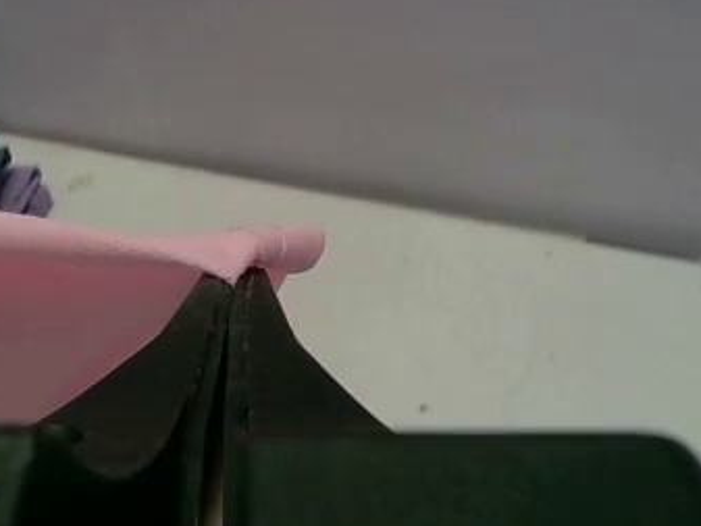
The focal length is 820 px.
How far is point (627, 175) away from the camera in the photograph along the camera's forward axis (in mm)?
733

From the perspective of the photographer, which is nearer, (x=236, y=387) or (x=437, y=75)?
(x=236, y=387)

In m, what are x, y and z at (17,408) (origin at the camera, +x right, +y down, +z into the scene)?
(-0.071, 0.031, 0.171)

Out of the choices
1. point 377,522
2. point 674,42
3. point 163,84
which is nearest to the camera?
point 377,522

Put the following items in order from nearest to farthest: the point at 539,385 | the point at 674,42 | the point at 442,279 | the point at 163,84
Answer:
the point at 674,42 < the point at 539,385 < the point at 442,279 < the point at 163,84

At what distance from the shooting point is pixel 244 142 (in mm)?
850

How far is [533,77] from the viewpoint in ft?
2.258

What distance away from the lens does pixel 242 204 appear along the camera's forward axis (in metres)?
0.852

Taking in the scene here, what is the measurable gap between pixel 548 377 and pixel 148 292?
57.8 cm

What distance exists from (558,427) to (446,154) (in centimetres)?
26.7

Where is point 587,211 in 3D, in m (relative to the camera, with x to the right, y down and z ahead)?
(0.218, -0.049, 0.776)

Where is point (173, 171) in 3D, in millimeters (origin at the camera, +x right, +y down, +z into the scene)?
(-198, -102, 895)

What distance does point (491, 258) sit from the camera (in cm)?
77.8

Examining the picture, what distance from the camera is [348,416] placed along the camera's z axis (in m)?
0.084

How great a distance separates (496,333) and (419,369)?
0.248 feet

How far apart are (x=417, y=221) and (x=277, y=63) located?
8.17 inches

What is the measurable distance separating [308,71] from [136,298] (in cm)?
63.0

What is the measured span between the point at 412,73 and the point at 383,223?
0.163 m

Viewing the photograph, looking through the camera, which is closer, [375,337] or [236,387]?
[236,387]

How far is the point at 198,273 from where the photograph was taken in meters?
0.144

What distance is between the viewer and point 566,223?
31.25 inches

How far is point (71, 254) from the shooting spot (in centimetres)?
14.7

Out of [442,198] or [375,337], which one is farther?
[442,198]
